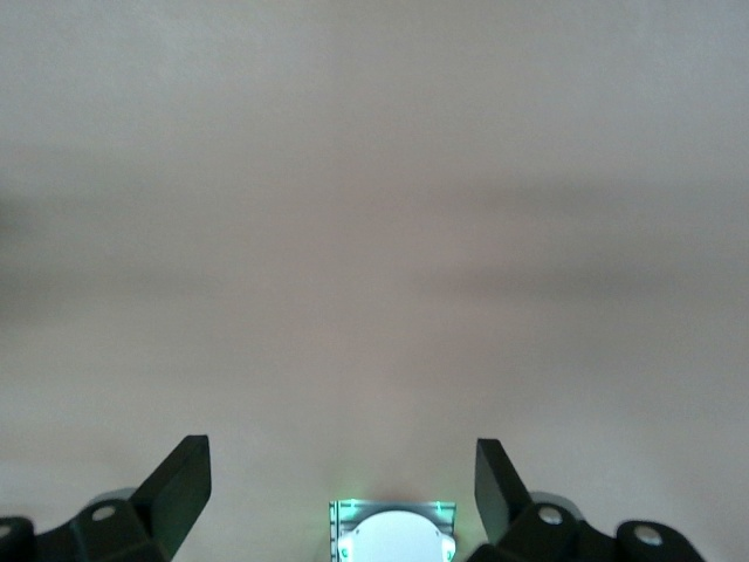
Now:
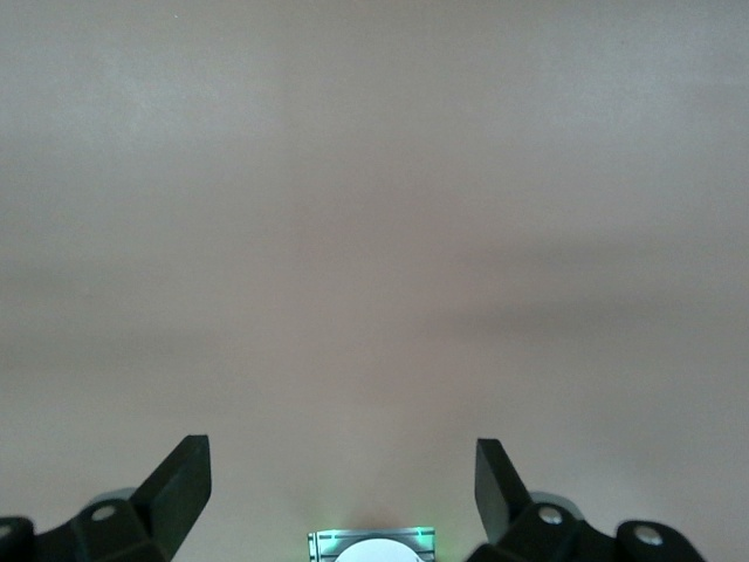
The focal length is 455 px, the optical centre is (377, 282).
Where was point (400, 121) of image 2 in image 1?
[464, 82]
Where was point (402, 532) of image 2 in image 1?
[421, 505]
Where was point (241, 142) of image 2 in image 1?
[283, 96]
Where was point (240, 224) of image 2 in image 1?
[277, 188]
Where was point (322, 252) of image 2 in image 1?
[364, 223]
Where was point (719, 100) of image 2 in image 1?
out of view
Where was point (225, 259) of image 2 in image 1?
[259, 225]
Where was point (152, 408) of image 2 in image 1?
[177, 372]
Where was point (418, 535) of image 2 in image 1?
[437, 509]
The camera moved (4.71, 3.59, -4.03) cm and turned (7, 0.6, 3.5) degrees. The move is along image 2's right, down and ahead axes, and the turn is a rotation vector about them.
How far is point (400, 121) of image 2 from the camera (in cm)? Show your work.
Same point in image 1: (464, 82)
Lens distortion: small
Without the rotation = (464, 82) rotated by (-7, -0.6, -3.5) degrees = (445, 141)
Parallax in x = 445 - 400 = 45 px
Pixels from centre = 445 - 377 = 68 px
Depth = (focal length * move right - pixels from centre * move ahead) / parallax = (455 * 4.71 - 68 * (-4.03)) / 45 = (2143.05 - (-274.04)) / 45 = 2417.09 / 45 = 53.7 cm
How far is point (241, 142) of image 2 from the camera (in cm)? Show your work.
Same point in image 1: (283, 96)
Lens distortion: small
Without the rotation = (283, 96) rotated by (-7, -0.6, -3.5) degrees = (273, 164)
Parallax in x = 273 - 241 = 32 px
Pixels from centre = 273 - 377 = -104 px
Depth = (focal length * move right - pixels from centre * move ahead) / parallax = (455 * 4.71 - (-104) * (-4.03)) / 32 = (2143.05 - 419.12) / 32 = 1723.93 / 32 = 53.9 cm
